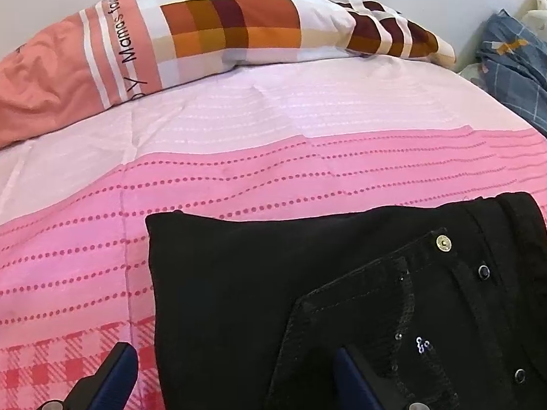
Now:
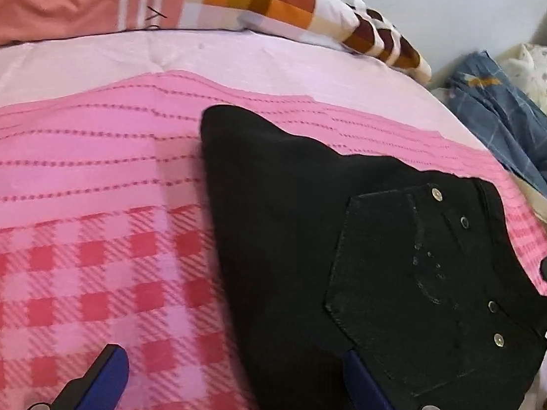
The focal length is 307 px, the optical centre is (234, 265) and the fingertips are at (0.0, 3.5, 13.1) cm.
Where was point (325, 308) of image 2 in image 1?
out of view
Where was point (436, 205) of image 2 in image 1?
[440, 261]
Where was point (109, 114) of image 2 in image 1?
[82, 226]
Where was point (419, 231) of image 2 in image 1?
[406, 312]
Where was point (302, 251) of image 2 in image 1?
[233, 377]
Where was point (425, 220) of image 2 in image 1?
[419, 291]
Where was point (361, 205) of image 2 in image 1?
[313, 306]
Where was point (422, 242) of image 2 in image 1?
[409, 327]
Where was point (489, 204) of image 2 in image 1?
[523, 229]
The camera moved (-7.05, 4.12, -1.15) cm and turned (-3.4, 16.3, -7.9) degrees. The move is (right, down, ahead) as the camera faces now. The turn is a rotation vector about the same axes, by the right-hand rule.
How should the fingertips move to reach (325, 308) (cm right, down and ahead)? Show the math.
Same point in image 1: out of view, so can't triangulate
Estimated depth: about 12.5 cm
Right of the camera: about 3.9 cm
Down from the camera: about 1.8 cm
From the fingertips = (right, down, depth) - fingertips = (3.9, 1.8, 12.5) - (0.0, 3.5, 13.1) = (3.9, -1.7, -0.6) cm
Between the fingers? maybe
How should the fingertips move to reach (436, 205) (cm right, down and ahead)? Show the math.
Same point in image 1: (440, 261)
Lens distortion: too large to triangulate
Estimated depth: about 17.0 cm
Right of the camera: about 13.6 cm
Down from the camera: about -4.0 cm
From the fingertips = (right, down, depth) - fingertips = (13.6, -4.0, 17.0) - (0.0, 3.5, 13.1) = (13.6, -7.5, 3.9) cm
Between the fingers? no
